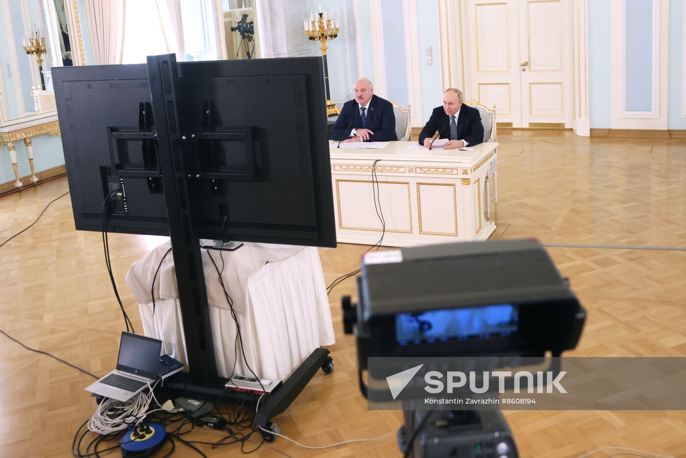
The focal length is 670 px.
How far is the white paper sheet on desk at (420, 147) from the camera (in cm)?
581.2
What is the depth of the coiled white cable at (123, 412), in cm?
348.6
